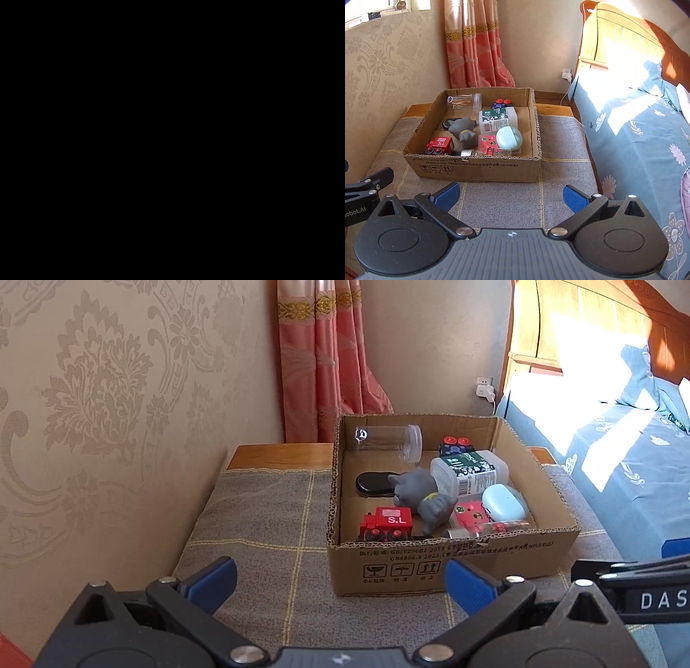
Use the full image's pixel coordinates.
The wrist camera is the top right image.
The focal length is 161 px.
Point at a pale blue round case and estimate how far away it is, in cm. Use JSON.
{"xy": [509, 138], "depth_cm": 31.0}
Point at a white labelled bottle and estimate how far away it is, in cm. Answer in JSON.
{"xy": [498, 120], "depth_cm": 33.1}
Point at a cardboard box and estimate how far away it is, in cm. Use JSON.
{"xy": [478, 169], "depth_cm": 26.4}
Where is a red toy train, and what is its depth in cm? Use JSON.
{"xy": [439, 145], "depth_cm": 29.4}
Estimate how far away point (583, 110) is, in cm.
104.2
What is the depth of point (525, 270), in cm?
3.8
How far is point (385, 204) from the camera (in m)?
0.07
